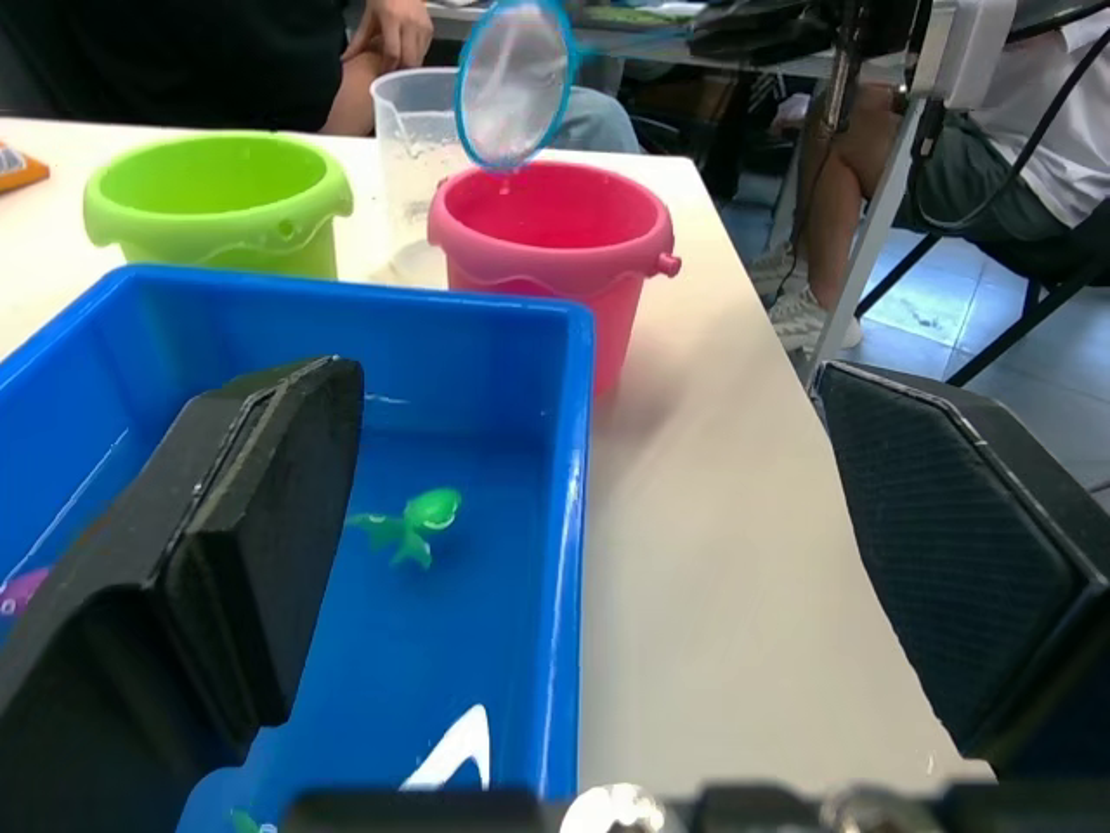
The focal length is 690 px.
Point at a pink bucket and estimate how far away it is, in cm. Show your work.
Pixel: (557, 229)
Edge pixels: (462, 173), (637, 304)
Span in the image = sqrt((637 - 462)**2 + (304 - 173)**2) = 219 px
Physical span ~ 11.3 cm
Depth = focal length * physical span / span in the image = 690 * 11.3 / 219 = 35.6 cm
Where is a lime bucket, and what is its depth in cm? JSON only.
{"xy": [264, 183], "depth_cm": 39.0}
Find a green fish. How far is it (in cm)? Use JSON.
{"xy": [429, 512], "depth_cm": 25.5}
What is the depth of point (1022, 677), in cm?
6.2
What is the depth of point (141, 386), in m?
0.293
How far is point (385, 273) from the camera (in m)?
0.447
